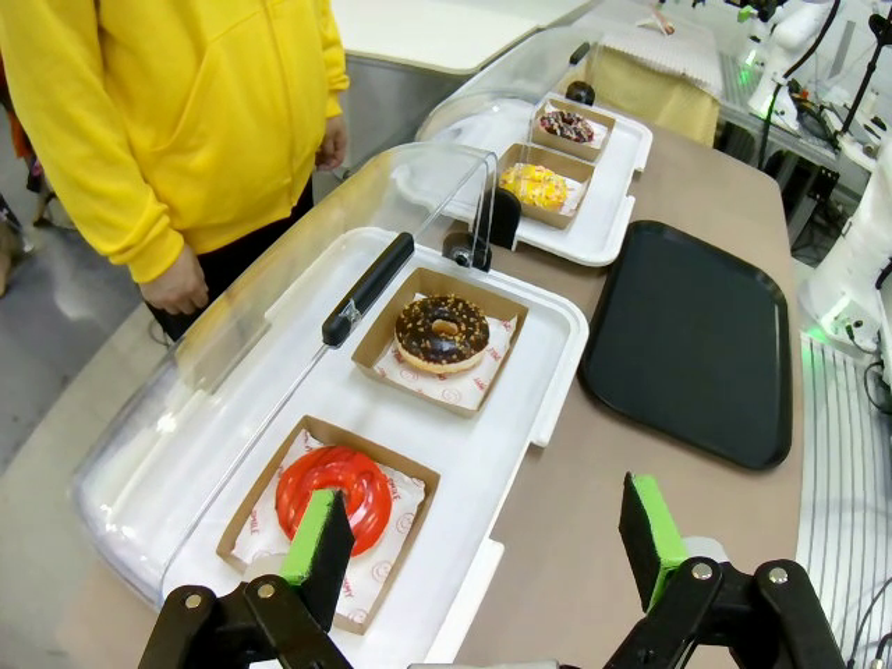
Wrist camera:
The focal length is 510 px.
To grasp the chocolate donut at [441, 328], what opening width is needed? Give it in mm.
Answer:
91mm
